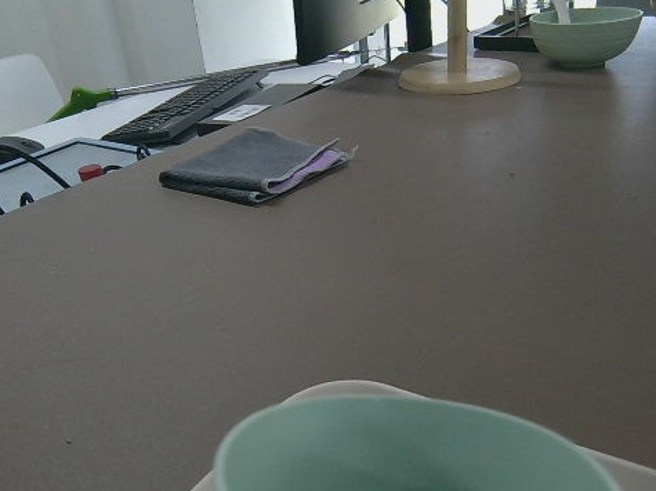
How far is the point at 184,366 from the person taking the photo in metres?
0.319

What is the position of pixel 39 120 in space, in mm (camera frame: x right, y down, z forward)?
(-882, -382, 1997)

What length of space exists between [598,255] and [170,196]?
33.8cm

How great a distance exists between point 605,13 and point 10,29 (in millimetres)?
2183

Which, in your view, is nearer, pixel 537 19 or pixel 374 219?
pixel 374 219

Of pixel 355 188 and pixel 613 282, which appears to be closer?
pixel 613 282

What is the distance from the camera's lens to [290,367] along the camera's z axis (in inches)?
12.19

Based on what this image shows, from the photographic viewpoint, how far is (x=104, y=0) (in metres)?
2.363

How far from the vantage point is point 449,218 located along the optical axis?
1.461 feet

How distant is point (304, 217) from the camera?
47.4 cm

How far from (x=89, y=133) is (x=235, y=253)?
2.753ft

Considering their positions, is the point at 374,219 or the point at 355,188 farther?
the point at 355,188

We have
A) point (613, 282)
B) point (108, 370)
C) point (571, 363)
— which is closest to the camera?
point (571, 363)

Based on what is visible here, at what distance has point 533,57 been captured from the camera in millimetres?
891

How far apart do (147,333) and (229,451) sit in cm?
22.9

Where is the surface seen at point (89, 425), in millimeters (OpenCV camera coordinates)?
(-107, 81, 286)

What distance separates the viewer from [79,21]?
7.913 ft

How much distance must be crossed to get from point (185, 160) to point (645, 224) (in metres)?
0.376

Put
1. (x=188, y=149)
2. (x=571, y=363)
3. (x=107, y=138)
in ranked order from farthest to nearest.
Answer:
1. (x=107, y=138)
2. (x=188, y=149)
3. (x=571, y=363)

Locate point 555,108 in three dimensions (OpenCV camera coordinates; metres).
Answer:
(0.232, -0.140, 0.656)

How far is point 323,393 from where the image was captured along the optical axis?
27.2 cm

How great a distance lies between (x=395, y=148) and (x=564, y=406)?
367 millimetres

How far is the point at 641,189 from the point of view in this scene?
17.92 inches
